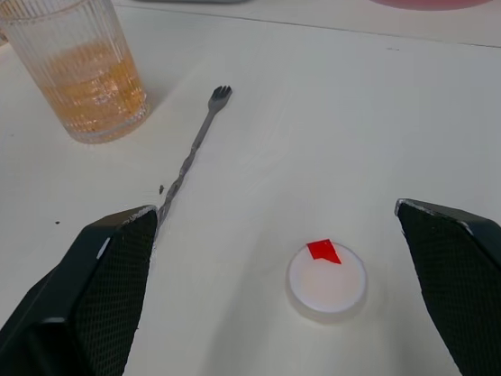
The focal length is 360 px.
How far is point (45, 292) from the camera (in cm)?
6.0
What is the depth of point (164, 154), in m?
0.250
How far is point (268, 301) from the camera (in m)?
0.173
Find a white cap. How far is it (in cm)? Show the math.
Pixel: (324, 288)
Edges: (286, 281), (366, 281)
Apparent size = 366 - 286 = 80 px
Physical size: about 3.6 cm
Distance = focal length * physical size / apparent size = 360 * 3.6 / 80 = 16.2 cm
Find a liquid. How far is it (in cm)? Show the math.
Pixel: (92, 87)
Edges: (74, 49), (115, 138)
Apparent size = sqrt((115 - 74)^2 + (138 - 49)^2) = 98 px
Physical size: about 6.6 cm
Distance = focal length * physical size / apparent size = 360 * 6.6 / 98 = 24.2 cm
